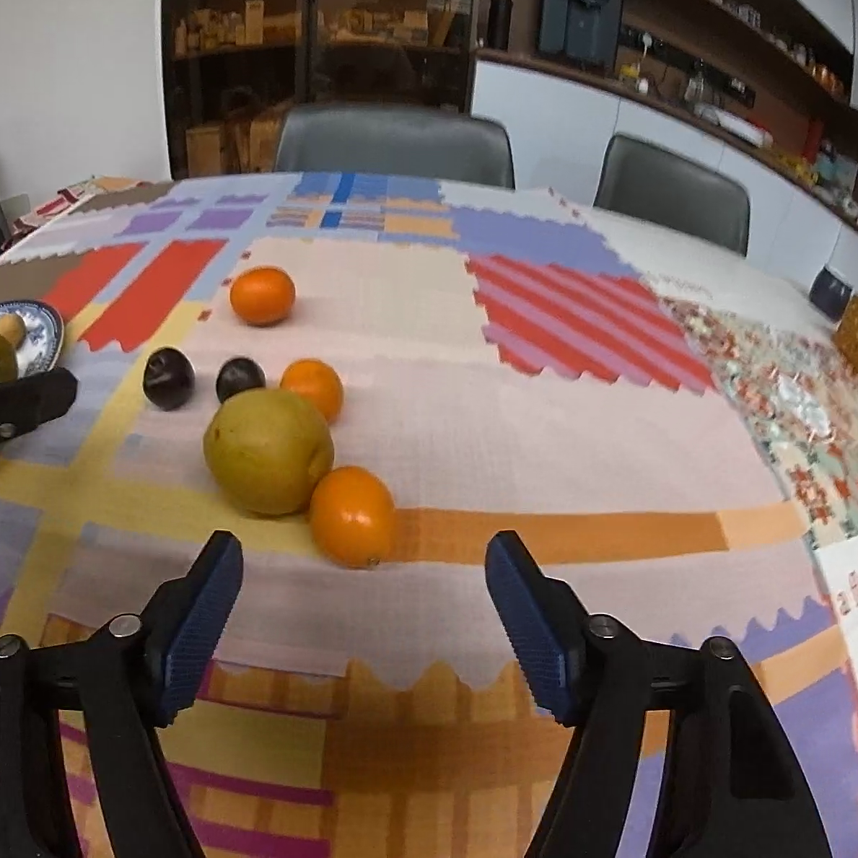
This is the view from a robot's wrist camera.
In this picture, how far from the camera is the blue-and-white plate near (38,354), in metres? I'd estimate 0.230 metres.
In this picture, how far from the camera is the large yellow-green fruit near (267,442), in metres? I'd estimate 0.148 metres.
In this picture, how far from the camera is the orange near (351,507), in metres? I'd estimate 0.148 metres.
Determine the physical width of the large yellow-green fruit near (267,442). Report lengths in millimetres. About 44 millimetres.
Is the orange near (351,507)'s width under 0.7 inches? no
